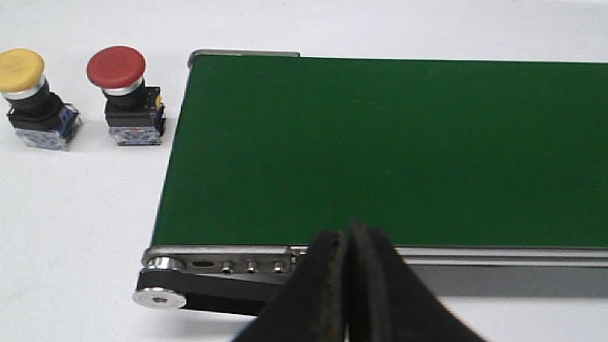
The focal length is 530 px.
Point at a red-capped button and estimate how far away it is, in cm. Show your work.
Position in the image: (115, 67)
Endpoints: (87, 67), (144, 67)
Apparent span = 144 - 87 = 57 px
True span ≈ 3.7 cm
Depth = focal length · true span / apparent span = 530 · 3.7 / 57 = 34.4 cm
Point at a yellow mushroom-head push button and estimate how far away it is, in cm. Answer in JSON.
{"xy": [46, 123], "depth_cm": 38.6}
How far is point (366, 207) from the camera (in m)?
0.312
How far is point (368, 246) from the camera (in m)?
0.103
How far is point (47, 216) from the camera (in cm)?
37.5
